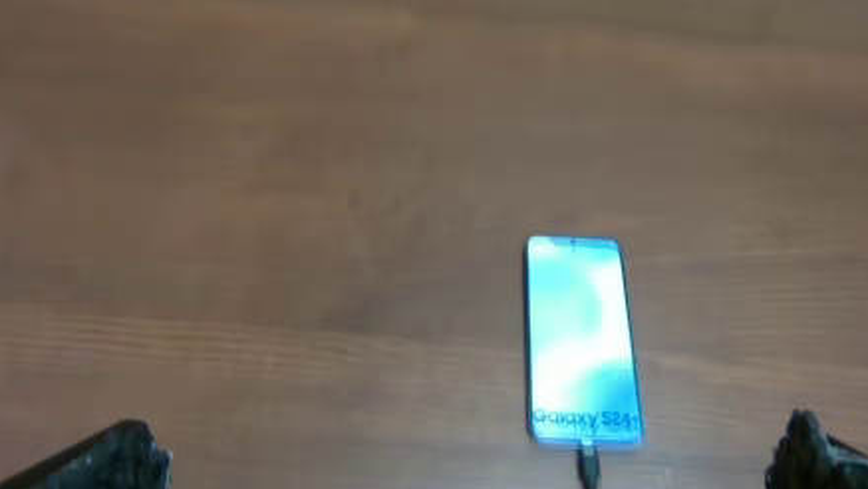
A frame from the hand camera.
What's the lateral misalignment of the phone at x=582, y=366 relative to the jaws?
It's 7.3 cm right.
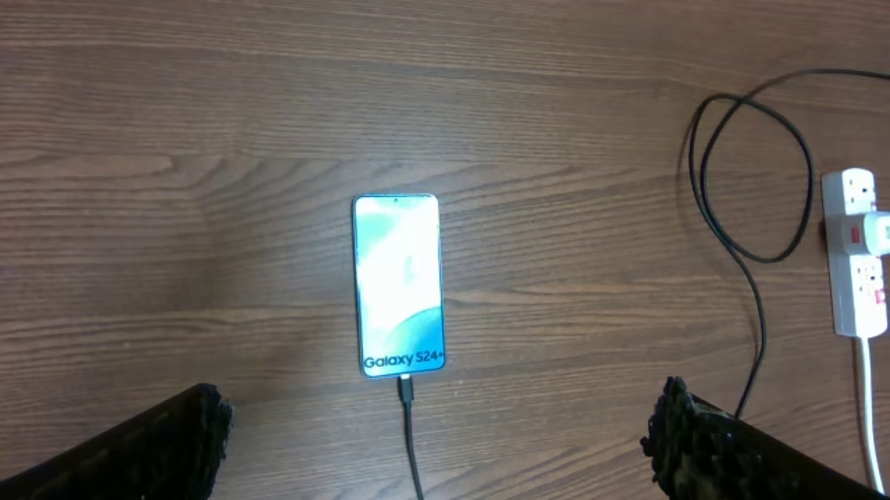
What's the lateral misalignment of the phone at x=394, y=217 relative to the jaws?
It's 4.6 cm left.
